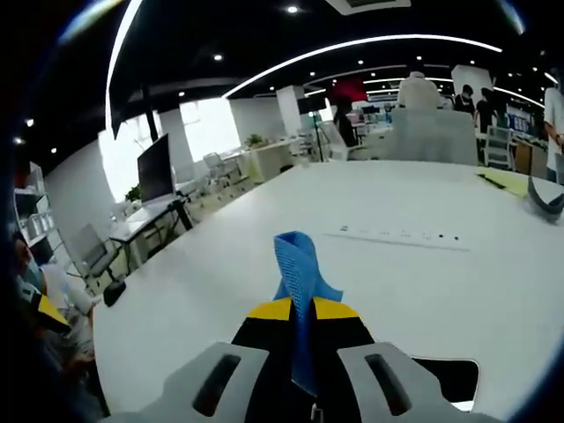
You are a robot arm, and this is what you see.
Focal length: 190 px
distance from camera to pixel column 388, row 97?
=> Pixel column 388, row 97 sits about 480.7 cm away.
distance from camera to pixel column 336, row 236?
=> Pixel column 336, row 236 sits about 36.1 cm away.
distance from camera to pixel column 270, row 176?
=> Pixel column 270, row 176 sits about 379.6 cm away.
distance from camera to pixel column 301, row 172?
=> Pixel column 301, row 172 sits about 88.2 cm away.
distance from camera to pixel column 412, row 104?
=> Pixel column 412, row 104 sits about 135.7 cm away.
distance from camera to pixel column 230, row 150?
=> Pixel column 230, row 150 sits about 486.8 cm away.
